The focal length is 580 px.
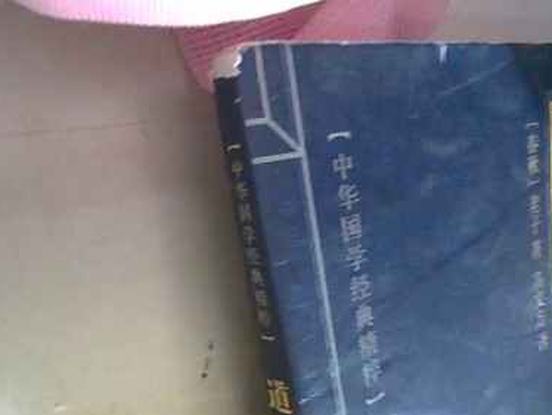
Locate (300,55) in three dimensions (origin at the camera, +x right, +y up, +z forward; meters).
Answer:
(0.004, 0.025, 0.099)

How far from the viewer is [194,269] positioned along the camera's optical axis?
4.12 inches

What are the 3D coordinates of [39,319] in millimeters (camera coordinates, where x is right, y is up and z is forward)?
(-36, -17, 92)

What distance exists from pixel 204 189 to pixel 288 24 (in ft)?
0.116

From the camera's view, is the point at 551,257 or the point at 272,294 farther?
the point at 551,257

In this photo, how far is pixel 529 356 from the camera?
5.18 inches

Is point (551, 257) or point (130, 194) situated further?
point (551, 257)

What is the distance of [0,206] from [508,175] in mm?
100

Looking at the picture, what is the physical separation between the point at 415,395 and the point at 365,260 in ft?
0.101

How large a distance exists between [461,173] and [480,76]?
0.84 inches

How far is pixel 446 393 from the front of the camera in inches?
4.61

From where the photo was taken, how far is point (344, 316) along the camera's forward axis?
0.340 feet

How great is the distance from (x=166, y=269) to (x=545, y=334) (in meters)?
0.094

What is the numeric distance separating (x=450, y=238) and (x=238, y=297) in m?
0.046

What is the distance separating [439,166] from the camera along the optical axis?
4.57 inches

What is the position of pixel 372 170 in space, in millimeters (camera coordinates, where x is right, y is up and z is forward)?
(18, 7, 107)

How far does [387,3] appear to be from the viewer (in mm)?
122

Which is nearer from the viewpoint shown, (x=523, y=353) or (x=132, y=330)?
(x=132, y=330)

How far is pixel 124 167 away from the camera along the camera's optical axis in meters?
0.100

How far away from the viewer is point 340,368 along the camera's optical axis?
0.103 meters

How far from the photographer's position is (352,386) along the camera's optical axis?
104 mm
